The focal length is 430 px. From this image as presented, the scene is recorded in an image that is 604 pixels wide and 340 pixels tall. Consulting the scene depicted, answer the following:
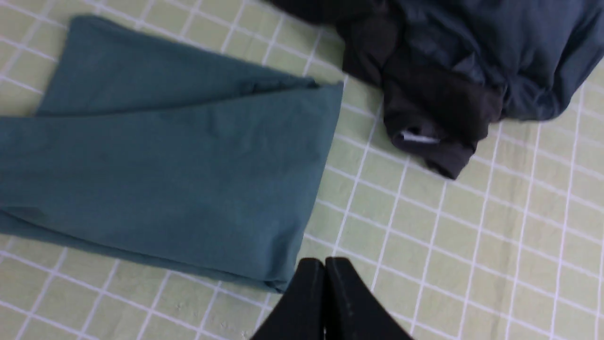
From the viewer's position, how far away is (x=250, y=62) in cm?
50.0

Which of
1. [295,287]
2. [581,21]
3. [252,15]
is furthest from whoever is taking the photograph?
[252,15]

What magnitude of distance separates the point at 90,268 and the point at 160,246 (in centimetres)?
8.7

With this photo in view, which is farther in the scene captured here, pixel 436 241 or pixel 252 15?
pixel 252 15

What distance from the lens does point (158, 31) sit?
0.51m

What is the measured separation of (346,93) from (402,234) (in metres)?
0.18

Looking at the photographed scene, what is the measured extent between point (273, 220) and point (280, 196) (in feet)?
0.08

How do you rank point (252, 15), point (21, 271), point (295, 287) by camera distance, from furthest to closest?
point (252, 15), point (21, 271), point (295, 287)

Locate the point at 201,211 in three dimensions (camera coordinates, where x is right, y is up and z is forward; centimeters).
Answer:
(-9.8, -3.0, 38.4)

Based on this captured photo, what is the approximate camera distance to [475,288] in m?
0.44

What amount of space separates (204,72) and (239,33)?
7.5 centimetres

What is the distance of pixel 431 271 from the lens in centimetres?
44.5

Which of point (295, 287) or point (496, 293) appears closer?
point (295, 287)

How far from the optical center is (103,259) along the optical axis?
41.3 centimetres

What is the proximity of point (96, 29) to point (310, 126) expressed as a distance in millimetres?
270

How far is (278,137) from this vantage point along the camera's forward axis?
1.445 ft

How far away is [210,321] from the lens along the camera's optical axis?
1.317ft

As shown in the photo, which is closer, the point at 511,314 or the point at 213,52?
the point at 511,314

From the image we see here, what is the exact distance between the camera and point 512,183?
0.49 metres

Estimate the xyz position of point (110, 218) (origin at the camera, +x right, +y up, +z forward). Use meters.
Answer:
(-0.174, -0.035, 0.372)

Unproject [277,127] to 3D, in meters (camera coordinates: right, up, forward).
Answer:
(-0.035, 0.053, 0.445)

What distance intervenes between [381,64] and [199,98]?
20.3 centimetres

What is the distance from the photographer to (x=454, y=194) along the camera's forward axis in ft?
1.57
